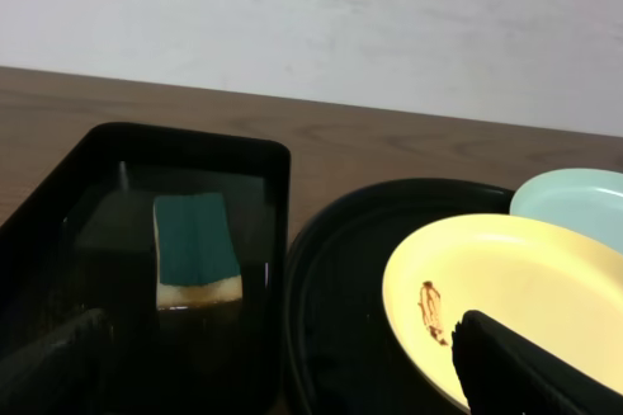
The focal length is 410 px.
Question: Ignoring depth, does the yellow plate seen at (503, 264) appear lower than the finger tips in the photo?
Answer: no

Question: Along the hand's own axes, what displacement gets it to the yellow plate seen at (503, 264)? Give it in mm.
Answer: right 172 mm, down 125 mm, forward 193 mm

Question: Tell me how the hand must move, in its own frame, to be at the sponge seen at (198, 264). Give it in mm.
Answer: left 57 mm, down 95 mm, forward 153 mm

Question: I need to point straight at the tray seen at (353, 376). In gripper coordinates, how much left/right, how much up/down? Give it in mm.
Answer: right 42 mm, down 142 mm

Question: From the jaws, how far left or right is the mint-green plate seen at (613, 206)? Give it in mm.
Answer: right 316 mm

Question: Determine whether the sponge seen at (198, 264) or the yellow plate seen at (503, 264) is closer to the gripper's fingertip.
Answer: the sponge

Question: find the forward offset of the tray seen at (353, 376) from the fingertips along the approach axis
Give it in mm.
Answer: 104 mm

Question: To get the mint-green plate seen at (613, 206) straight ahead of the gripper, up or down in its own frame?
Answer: down

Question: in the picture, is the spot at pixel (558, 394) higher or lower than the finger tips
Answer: lower

